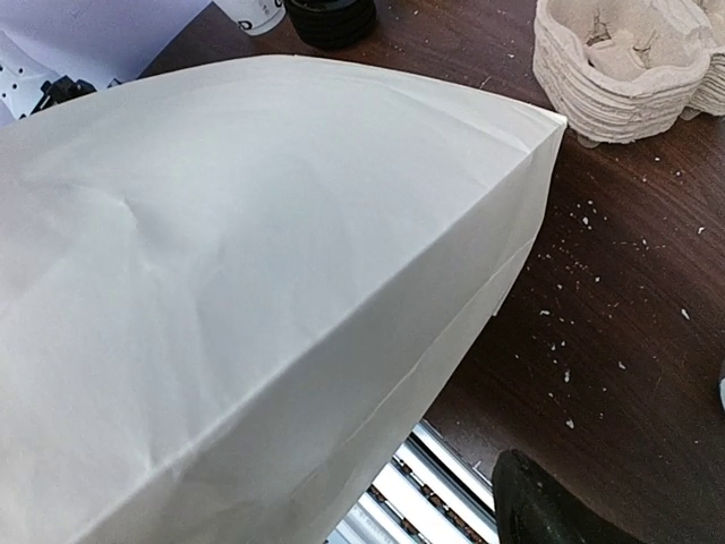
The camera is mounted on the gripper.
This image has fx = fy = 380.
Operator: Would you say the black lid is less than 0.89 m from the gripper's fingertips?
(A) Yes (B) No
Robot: A
